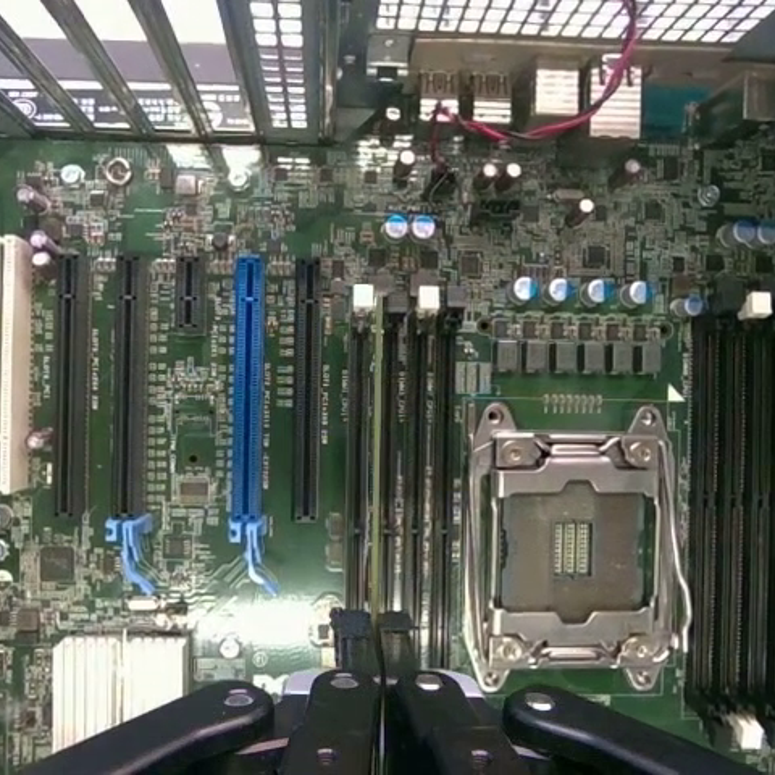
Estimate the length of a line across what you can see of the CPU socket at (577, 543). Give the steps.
Real size ≈ 8.3 cm
Edge pixels: (577, 433), (577, 666)
Apparent size = 666 - 433 = 233 px
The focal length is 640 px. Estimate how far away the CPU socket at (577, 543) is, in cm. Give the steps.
Distance from the camera = focal length * real size / apparent size = 640 * 8.3 / 233 = 22.8 cm
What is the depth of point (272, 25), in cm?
15.3
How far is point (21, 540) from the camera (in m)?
0.223
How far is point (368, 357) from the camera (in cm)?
22.5
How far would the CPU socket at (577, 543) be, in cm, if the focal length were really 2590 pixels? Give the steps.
Distance from the camera = focal length * real size / apparent size = 2590 * 8.3 / 233 = 92.3 cm
